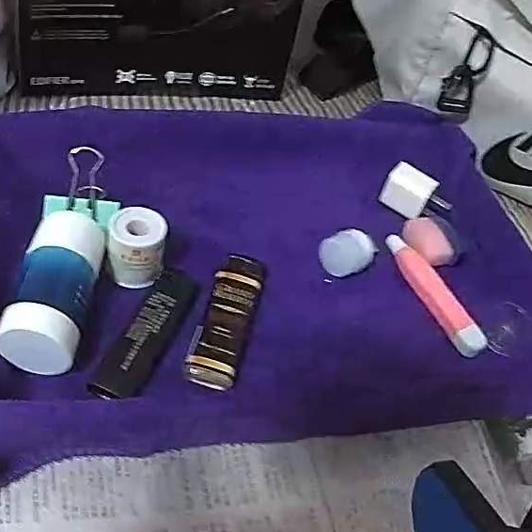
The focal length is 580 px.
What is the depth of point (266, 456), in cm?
25.1
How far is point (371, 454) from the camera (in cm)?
25.5
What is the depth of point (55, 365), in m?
0.25
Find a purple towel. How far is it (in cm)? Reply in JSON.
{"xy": [349, 355], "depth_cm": 28.6}
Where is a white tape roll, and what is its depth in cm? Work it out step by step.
Location: (134, 237)
Edge pixels: (137, 207), (137, 288)
Span in pixels = 288 - 207 = 81 px
Actual span ≈ 4.1 cm
Depth = focal length * actual span / span in pixels = 580 * 4.1 / 81 = 29.4 cm
